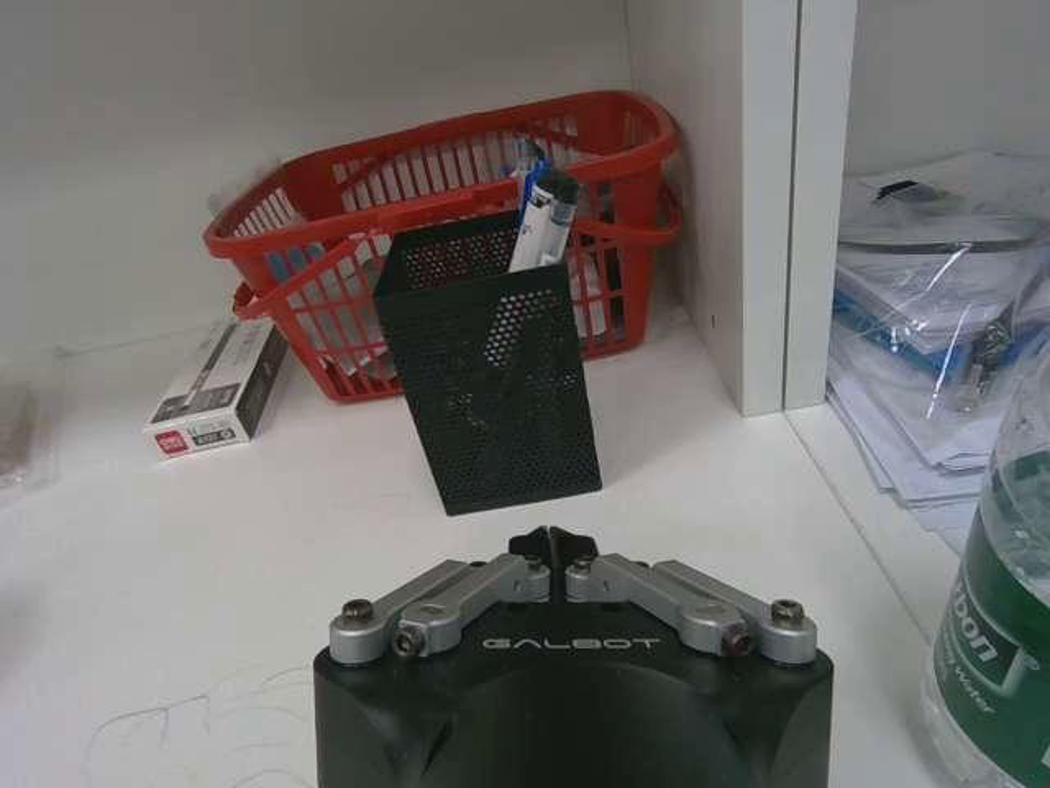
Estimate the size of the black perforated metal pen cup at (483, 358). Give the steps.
Actual size ~ 12.8 cm
Edge pixels: (459, 222), (509, 505)
Size in pixels = sqrt((509 - 459)**2 + (505 - 222)**2) = 287 px
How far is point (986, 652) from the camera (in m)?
0.137
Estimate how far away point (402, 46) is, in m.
0.423
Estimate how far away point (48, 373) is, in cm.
50.5
